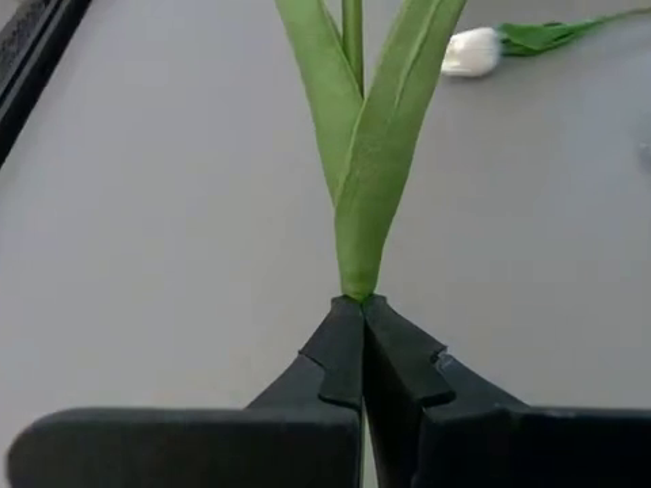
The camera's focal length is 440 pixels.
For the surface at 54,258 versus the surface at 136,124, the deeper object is the surface at 136,124.
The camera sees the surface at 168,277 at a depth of 11 inches.
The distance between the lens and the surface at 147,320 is 11 inches.
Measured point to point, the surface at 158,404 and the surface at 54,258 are 5 inches apart.
